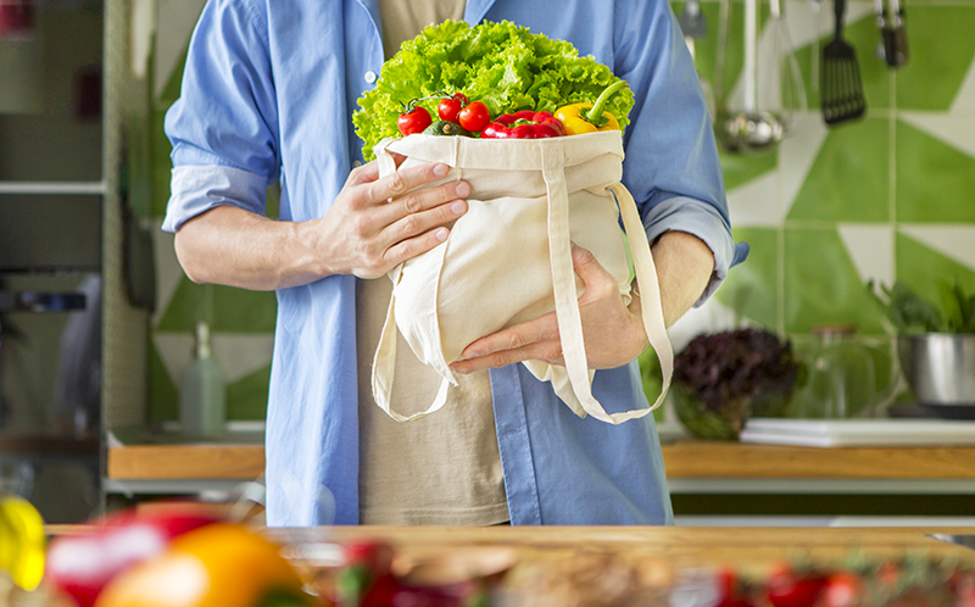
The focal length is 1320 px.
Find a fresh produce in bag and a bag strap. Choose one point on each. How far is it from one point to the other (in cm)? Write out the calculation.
Fresh produce in bag: pixel (511, 205), depth ≈ 154.5 cm
Bag strap: pixel (391, 332), depth ≈ 164.4 cm
Gap across the image ≈ 21.1 cm
Depth gap = 164.4 - 154.5 = 9.9 cm
Total distance = √(gap across the image² + depth gap²) = √(21.1² + 9.9²) = 23.3 cm
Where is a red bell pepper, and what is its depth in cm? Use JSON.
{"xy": [524, 126], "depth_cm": 153.6}
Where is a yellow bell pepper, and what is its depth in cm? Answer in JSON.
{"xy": [590, 113], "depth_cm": 159.4}
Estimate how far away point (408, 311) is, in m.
1.563
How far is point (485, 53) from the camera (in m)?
1.665
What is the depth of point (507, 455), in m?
1.777
